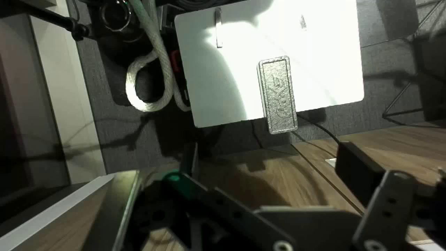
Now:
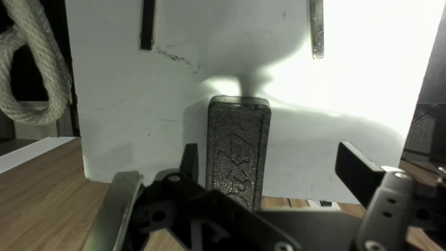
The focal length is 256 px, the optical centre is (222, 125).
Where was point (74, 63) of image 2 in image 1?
[182, 63]
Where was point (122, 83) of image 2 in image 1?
[210, 66]
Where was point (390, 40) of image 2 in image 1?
[337, 14]
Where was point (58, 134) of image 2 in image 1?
[106, 169]
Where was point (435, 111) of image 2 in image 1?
[415, 79]
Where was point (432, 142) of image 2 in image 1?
[421, 104]
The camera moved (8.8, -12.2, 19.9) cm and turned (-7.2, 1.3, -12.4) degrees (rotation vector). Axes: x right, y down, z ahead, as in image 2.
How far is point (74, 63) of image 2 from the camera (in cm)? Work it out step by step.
Same point in image 1: (182, 63)
Lens distortion: small
With the camera's turn undone = (182, 63) rotated by (7.2, -1.3, 12.4) degrees = (193, 19)
Parallax in x = 193 - 74 = 119 px
Pixels from centre = 193 - 222 = -29 px
Depth = (focal length * move right - pixels from centre * move ahead) / parallax = (256 * 8.8 - (-29) * 19.9) / 119 = (2252.8 - (-577.1)) / 119 = 2829.9 / 119 = 23.8 cm
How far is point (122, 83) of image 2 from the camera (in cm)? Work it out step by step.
Same point in image 1: (210, 66)
Lens distortion: small
With the camera's turn undone = (210, 66) rotated by (7.2, -1.3, 12.4) degrees = (221, 29)
Parallax in x = 221 - 122 = 99 px
Pixels from centre = 221 - 222 = -1 px
Depth = (focal length * move right - pixels from centre * move ahead) / parallax = (256 * 8.8 - (-1) * 19.9) / 99 = (2252.8 - (-19.9)) / 99 = 2272.7 / 99 = 23.0 cm
